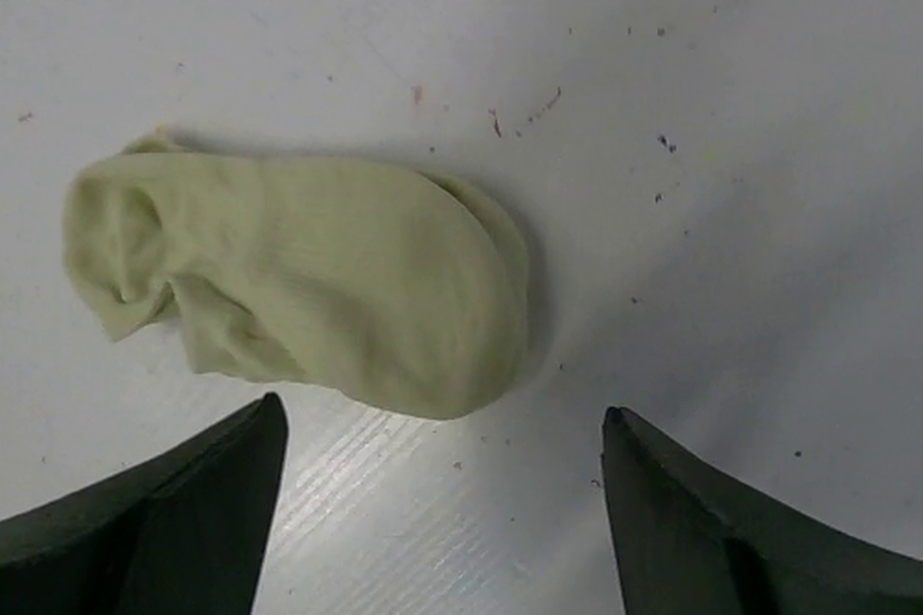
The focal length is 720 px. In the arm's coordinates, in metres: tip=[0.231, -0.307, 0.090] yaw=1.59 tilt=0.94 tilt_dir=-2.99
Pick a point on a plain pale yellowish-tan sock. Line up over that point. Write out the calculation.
Plain pale yellowish-tan sock: pixel (365, 278)
Spot straight below the gripper: (488, 405)
Error right in the picture ≈ -0.038 m
Error up in the picture ≈ 0.038 m
Picture right, in the arm's axes = (cos(yaw), sin(yaw)) = (cos(1.59), sin(1.59)) = (-0.019, 1.000)
Picture up, in the arm's axes = (-sin(yaw), cos(yaw)) = (-1.000, -0.019)
Move = error right × picture right + error up × picture up = -0.038 × (-0.019, 1.000) + 0.038 × (-1.000, -0.019) = (-0.037, -0.039) m
Goal = tip + move = (0.231, -0.307) + (-0.037, -0.039) = (0.194, -0.346) m
Distance to move = √((-0.037)² + (-0.039)²) = 0.054 m
Lined up before moving (within 0.02 m)? 0.054 ≥ 0.02, so no
